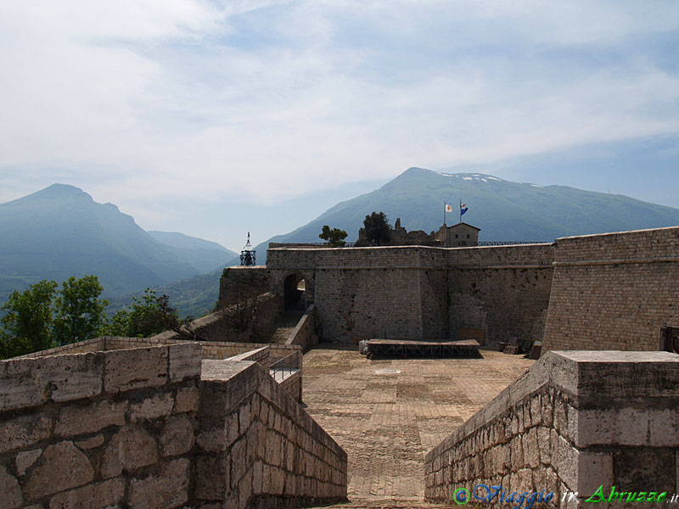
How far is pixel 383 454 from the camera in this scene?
32.0 feet

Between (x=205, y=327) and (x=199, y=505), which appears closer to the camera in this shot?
(x=199, y=505)

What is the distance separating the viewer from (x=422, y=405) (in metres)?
13.1

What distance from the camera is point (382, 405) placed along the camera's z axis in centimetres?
1325

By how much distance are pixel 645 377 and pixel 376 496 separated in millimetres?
6044

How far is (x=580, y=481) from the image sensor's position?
296cm

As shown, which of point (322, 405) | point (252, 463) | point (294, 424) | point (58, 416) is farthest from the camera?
point (322, 405)

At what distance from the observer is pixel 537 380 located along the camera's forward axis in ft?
12.1

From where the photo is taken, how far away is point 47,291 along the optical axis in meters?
27.7

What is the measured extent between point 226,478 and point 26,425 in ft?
4.51

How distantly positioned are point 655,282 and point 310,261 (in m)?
17.4

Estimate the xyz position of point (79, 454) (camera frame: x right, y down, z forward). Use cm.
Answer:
(-159, 122, 268)

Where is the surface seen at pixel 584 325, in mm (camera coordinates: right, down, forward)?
(9130, 2642, 16312)

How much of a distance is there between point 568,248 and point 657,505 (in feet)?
53.6

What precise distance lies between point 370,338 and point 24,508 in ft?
72.6

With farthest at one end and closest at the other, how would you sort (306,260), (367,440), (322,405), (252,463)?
(306,260), (322,405), (367,440), (252,463)

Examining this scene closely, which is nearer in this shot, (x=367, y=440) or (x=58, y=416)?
(x=58, y=416)

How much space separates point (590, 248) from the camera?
16.6m

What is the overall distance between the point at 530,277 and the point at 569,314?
4.71 meters

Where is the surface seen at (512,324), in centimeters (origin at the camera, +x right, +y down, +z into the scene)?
(872, 353, 2208)

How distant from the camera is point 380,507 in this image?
5.05 m

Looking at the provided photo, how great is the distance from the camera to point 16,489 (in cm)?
243
